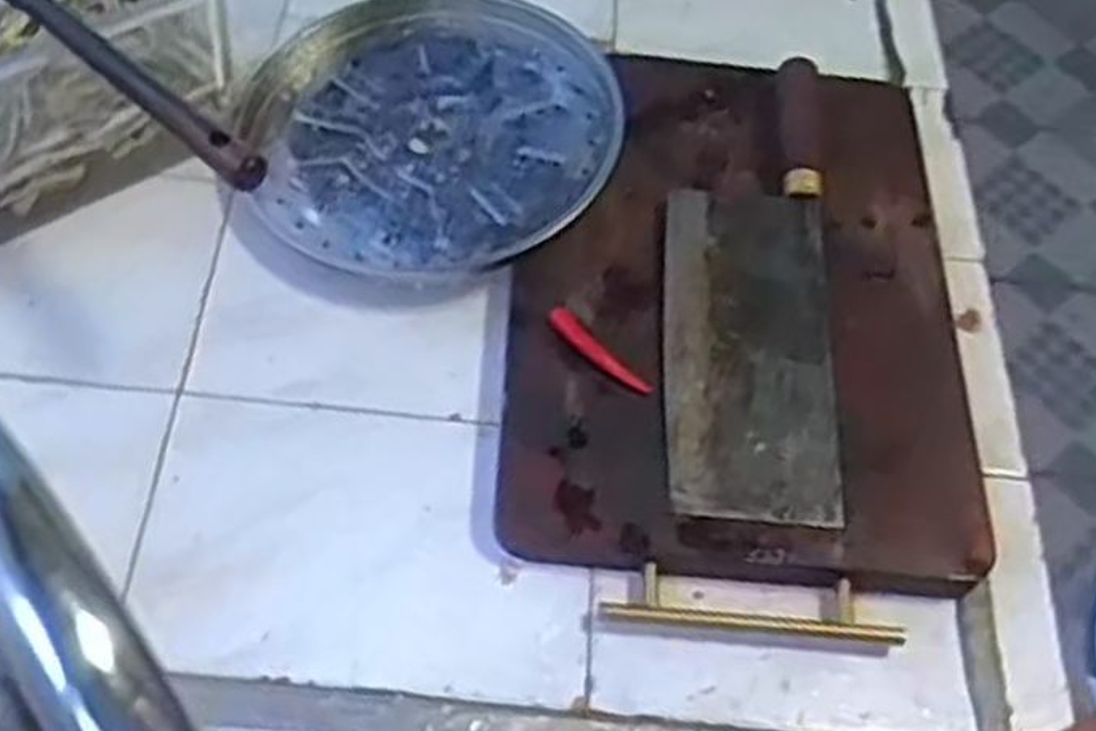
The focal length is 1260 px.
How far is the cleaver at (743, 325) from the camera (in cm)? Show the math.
Endpoints: (787, 59), (816, 530)
Real span ≈ 26.0 cm
Apparent span = √((816 - 787)² + (530 - 59)²) = 472 px
Distance from the camera = focal length · real span / apparent span = 1260 · 26.0 / 472 = 69.4 cm
